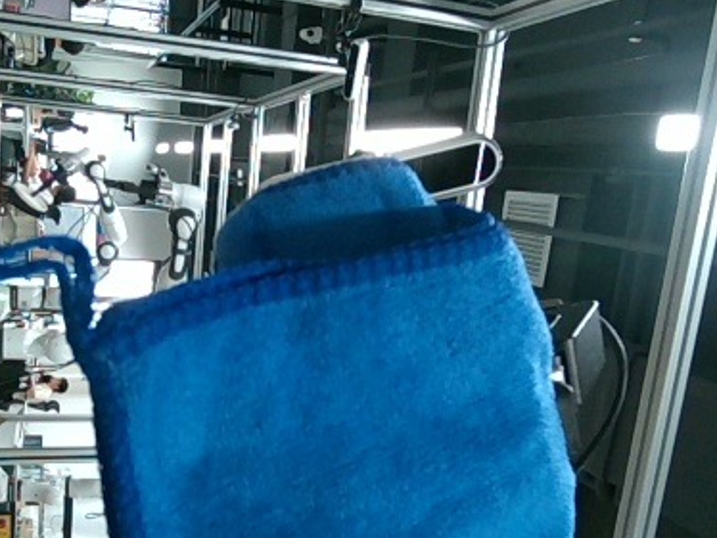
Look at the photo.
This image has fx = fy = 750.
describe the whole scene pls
A fuzzy blue cloth with a stitched edge and a loop at one corner takes up most of the lower view. Behind it is a metal frame with dark panels on the right, and a bright lab area on the left with white robot arms and some people. The picture appears rotated sideways.

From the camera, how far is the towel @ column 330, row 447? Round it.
About 16 cm.

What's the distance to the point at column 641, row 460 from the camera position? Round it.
Roughly 106 cm from the viewpoint.

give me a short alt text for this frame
A blue cloth fills the foreground of a sideways view of a lab with metal framing and robot arms.

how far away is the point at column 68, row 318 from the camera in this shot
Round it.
The camera is 13 cm from the point at column 68, row 318.

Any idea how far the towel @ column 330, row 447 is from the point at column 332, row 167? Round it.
About 7 cm.

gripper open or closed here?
Can't tell, no gripper fingers are clearly visible.

